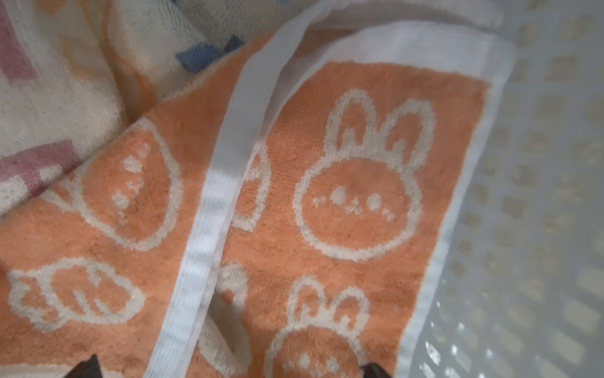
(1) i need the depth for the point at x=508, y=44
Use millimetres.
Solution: 123 mm
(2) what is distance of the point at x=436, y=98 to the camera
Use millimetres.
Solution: 126 mm
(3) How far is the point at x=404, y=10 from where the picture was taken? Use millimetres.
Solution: 122 mm
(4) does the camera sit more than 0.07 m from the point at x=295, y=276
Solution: Yes
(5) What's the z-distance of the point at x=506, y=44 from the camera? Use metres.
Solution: 0.124 m
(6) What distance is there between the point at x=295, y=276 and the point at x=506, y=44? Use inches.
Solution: 4.4 in
